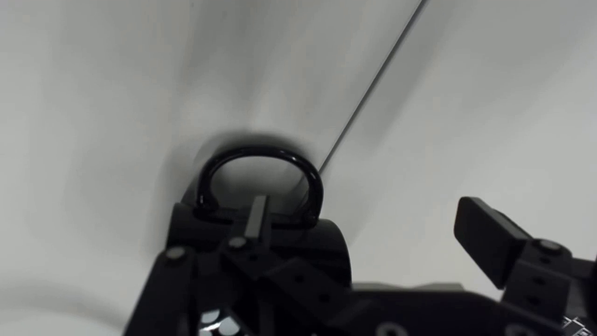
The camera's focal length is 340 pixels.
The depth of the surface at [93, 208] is 22.0 centimetres.
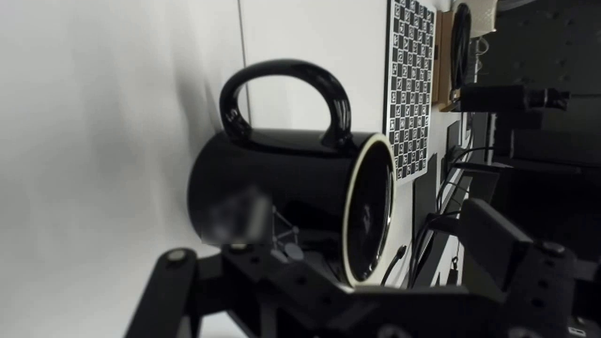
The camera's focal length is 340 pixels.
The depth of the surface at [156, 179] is 18.5 centimetres.
